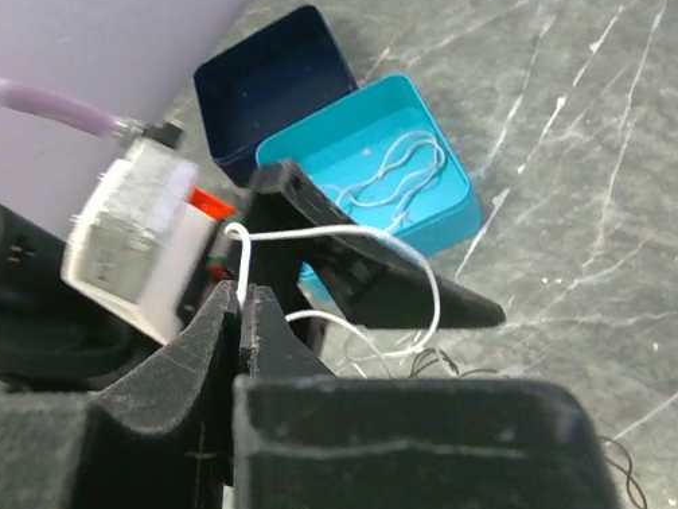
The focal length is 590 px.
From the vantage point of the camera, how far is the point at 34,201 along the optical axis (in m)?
0.74

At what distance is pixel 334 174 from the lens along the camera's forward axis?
2.140ft

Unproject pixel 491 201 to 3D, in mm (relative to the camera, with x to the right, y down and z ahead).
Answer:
(143, -51, 575)

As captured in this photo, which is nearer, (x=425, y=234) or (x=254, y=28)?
(x=425, y=234)

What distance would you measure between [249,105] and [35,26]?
280 mm

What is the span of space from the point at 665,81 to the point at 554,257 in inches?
7.99

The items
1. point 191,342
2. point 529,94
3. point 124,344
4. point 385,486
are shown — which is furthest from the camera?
point 529,94

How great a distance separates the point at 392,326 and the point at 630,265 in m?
0.30

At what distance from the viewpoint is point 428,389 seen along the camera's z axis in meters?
0.04

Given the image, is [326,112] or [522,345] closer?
[522,345]

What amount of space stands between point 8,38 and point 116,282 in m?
0.62

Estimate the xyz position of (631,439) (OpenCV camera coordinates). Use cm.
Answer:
(20.8, 13.2, 45.0)

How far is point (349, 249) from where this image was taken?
25.7 centimetres

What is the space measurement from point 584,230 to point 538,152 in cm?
9.3

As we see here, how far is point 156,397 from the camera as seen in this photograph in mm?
76

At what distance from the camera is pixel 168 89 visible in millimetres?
840

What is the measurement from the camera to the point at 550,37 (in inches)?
25.06

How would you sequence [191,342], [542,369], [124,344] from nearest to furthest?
[191,342] → [124,344] → [542,369]

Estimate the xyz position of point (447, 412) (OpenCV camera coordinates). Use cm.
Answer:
(0.6, 0.9, 3.4)

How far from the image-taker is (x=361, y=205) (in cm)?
62.0

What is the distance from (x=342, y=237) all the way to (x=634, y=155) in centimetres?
39.8

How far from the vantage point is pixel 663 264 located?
496 mm
